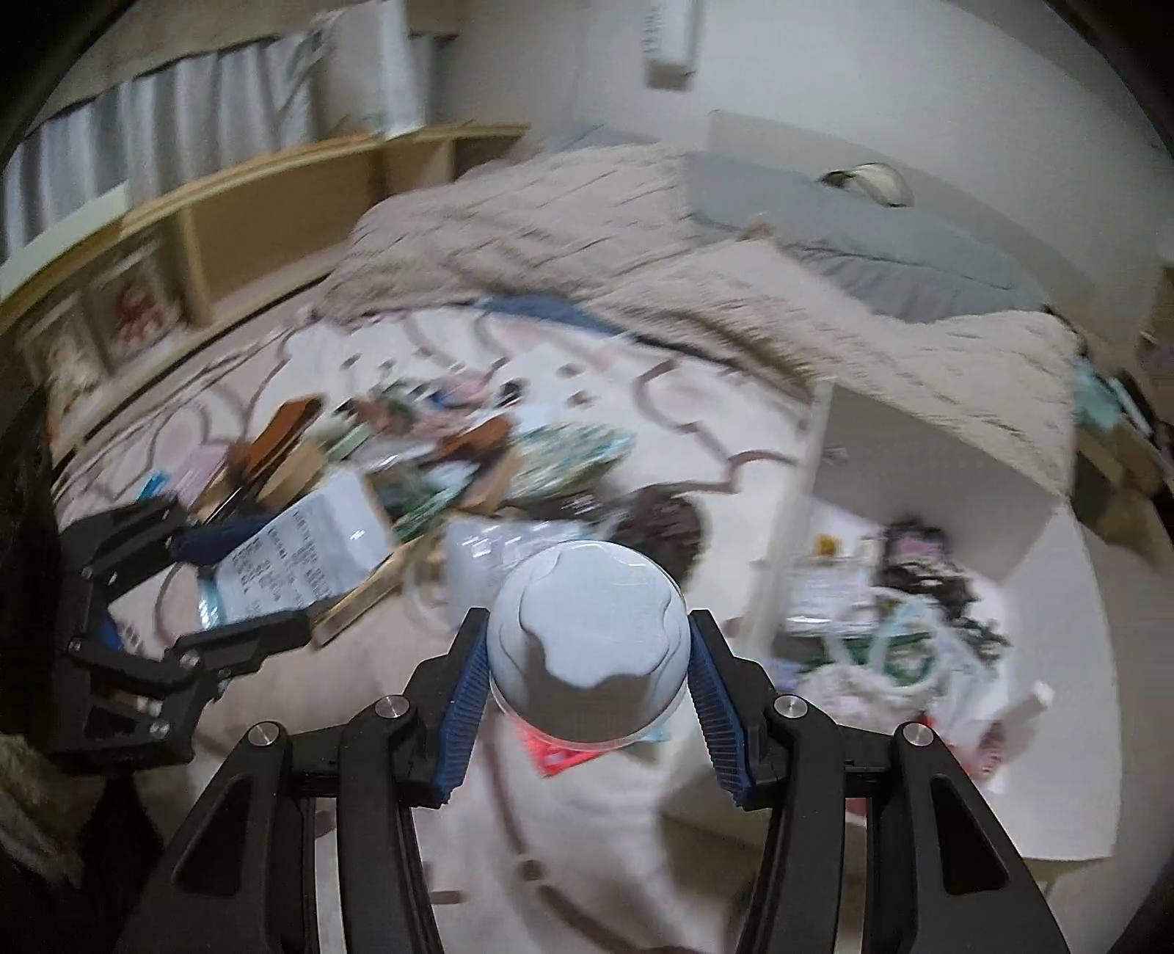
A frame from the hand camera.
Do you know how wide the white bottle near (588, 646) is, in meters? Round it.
0.05 meters
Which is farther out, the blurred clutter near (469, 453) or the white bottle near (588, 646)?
The blurred clutter
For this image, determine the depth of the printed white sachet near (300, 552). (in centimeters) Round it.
15 centimeters
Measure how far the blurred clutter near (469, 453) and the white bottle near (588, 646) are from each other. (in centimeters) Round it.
28 centimeters
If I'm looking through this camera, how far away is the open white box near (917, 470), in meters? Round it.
0.28 meters
